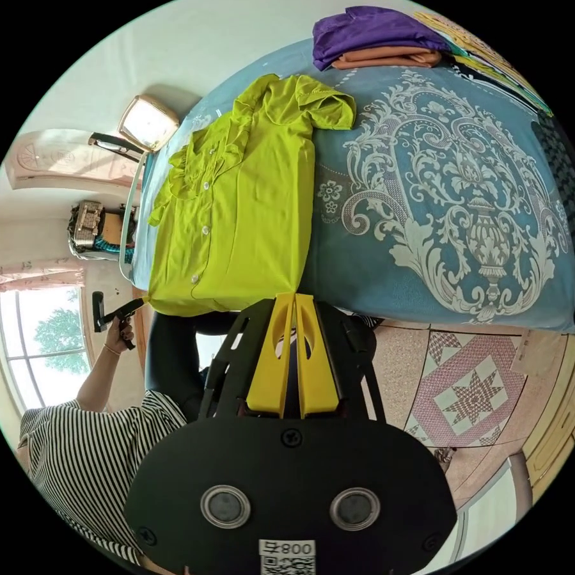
The photo places the point at (389, 173) at a depth of 24.7 centimeters.
The point at (432, 397) is at a depth of 64.5 centimeters.
Comparing the point at (425, 277) with the point at (171, 219), the nearer to the camera is the point at (425, 277).
